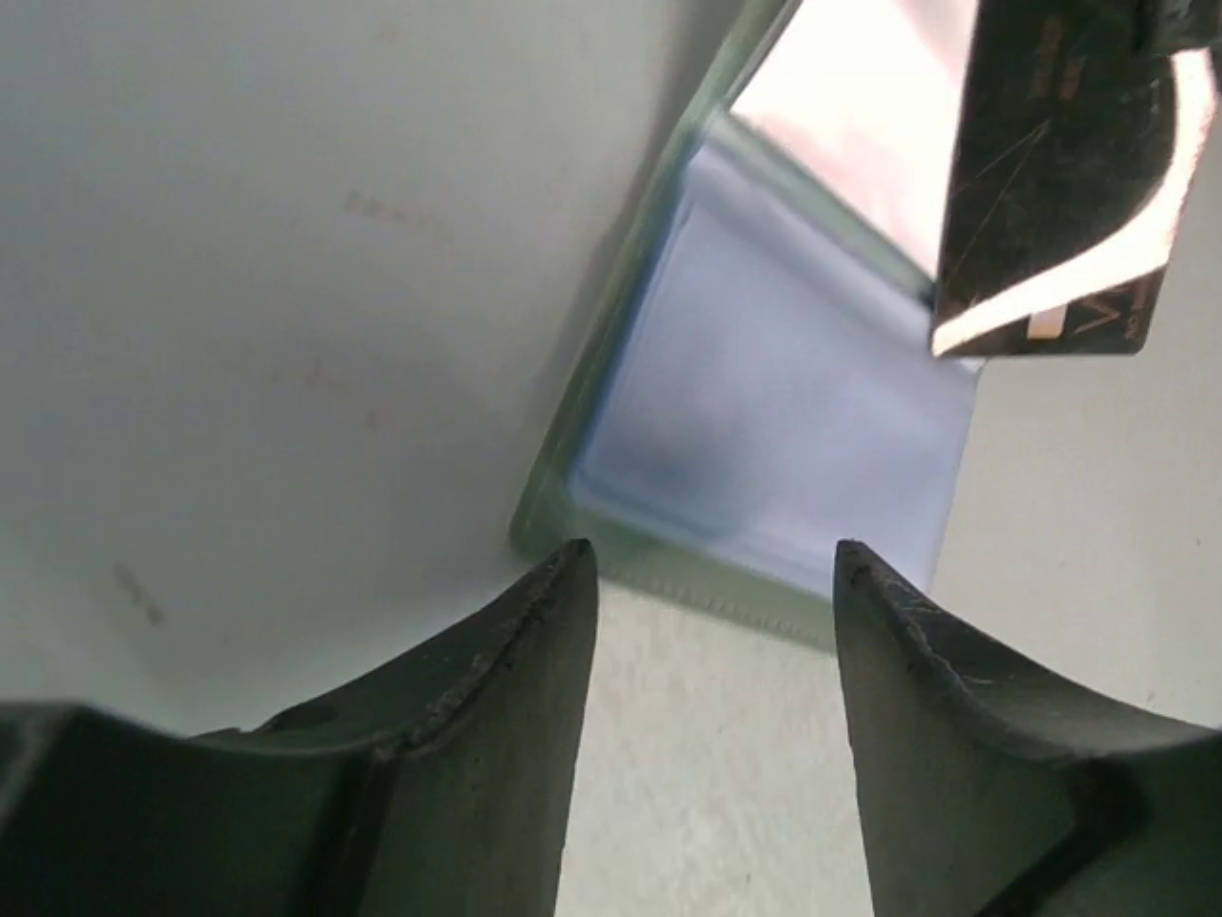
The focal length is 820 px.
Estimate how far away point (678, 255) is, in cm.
15.4
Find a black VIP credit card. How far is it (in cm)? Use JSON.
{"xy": [1083, 125], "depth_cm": 17.4}
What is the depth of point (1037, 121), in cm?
17.5
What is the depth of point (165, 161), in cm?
11.2
